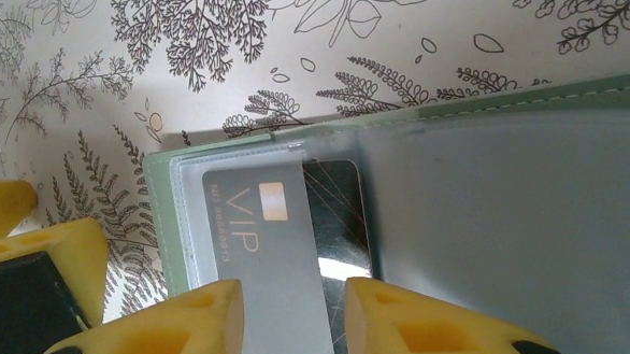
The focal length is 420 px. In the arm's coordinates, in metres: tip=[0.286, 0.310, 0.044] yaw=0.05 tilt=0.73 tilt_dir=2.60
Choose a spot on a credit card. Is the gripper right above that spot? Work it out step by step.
Credit card: at (266, 236)
Where the gripper would land: (345, 266)
Offset right in the image ≈ -0.026 m
Offset up in the image ≈ 0.004 m
Image right, in the arm's axes = (cos(yaw), sin(yaw)) = (cos(0.05), sin(0.05)) = (0.999, 0.050)
Image up, in the arm's axes = (-sin(yaw), cos(yaw)) = (-0.050, 0.999)
Move = offset right · image right + offset up · image up = -0.026 · (0.999, 0.050) + 0.004 · (-0.050, 0.999) = (-0.026, 0.003) m
New position = tip + move = (0.286, 0.310) + (-0.026, 0.003) = (0.260, 0.313) m
Distance to move = √((-0.026)² + 0.003²) = 0.026 m
Lined up (within 0.02 m)? 0.026 ≥ 0.02, so no
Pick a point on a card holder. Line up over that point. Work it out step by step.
Card holder: at (166, 214)
Where the gripper would land: (345, 266)
Offset right in the image ≈ -0.073 m
Offset up in the image ≈ 0.005 m
Image right, in the arm's axes = (cos(yaw), sin(yaw)) = (cos(0.05), sin(0.05)) = (0.999, 0.050)
Image up, in the arm's axes = (-sin(yaw), cos(yaw)) = (-0.050, 0.999)
Move = offset right · image right + offset up · image up = -0.073 · (0.999, 0.050) + 0.005 · (-0.050, 0.999) = (-0.073, 0.001) m
New position = tip + move = (0.286, 0.310) + (-0.073, 0.001) = (0.213, 0.311) m
Distance to move = √((-0.073)² + 0.001²) = 0.073 m
Already lined up (within 0.02 m)? 0.073 ≥ 0.02, so no
